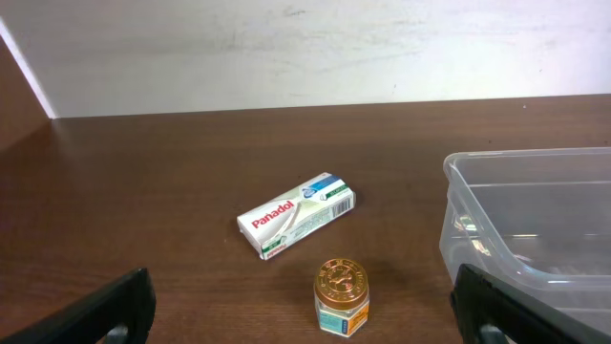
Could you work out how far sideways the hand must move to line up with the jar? Right 0.025 m
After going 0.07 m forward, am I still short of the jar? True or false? True
